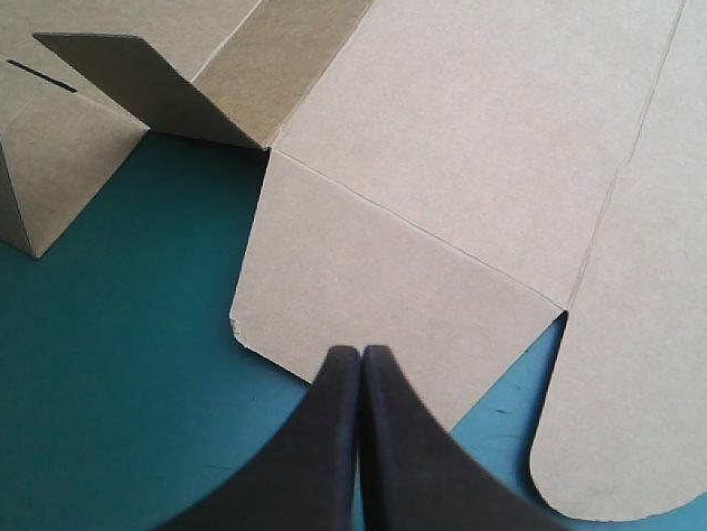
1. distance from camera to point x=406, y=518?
around 6.3 cm
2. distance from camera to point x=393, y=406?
around 9.3 cm
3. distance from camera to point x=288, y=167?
around 32.5 cm
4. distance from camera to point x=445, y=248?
around 30.8 cm
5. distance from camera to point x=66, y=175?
around 32.3 cm
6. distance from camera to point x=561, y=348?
around 29.6 cm
